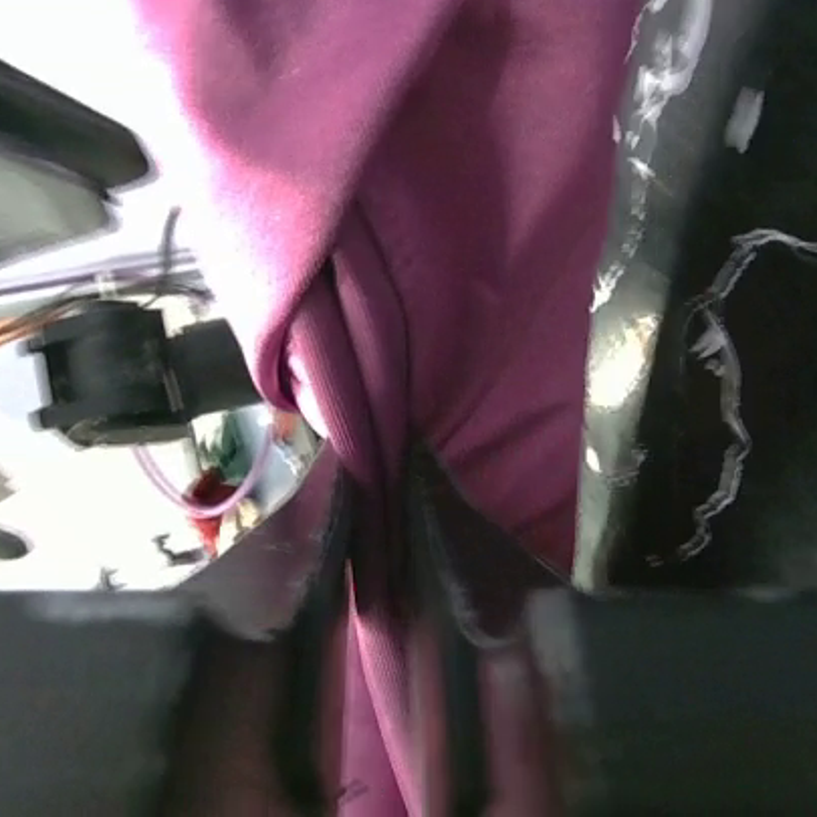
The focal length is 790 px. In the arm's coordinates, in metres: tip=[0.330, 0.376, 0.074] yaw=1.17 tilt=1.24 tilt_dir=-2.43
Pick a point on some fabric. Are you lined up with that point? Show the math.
Fabric: at (392, 31)
Spot straight below the gripper: (510, 416)
Offset right in the picture: about -0.020 m
Offset up in the picture: about 0.071 m
Picture right, in the arm's axes = (cos(yaw), sin(yaw)) = (cos(1.17), sin(1.17)) = (0.390, 0.921)
Picture up, in the arm's axes = (-sin(yaw), cos(yaw)) = (-0.921, 0.390)
Move = offset right * picture right + offset up * picture up = -0.020 * (0.390, 0.921) + 0.071 * (-0.921, 0.390) = (-0.073, 0.009) m
Target = tip + move = (0.330, 0.376) + (-0.073, 0.009) = (0.257, 0.385) m
Distance to move = sqrt((-0.073)^2 + 0.009^2) = 0.074 m
Lined up (within 0.02 m)? 0.074 >= 0.02, so no
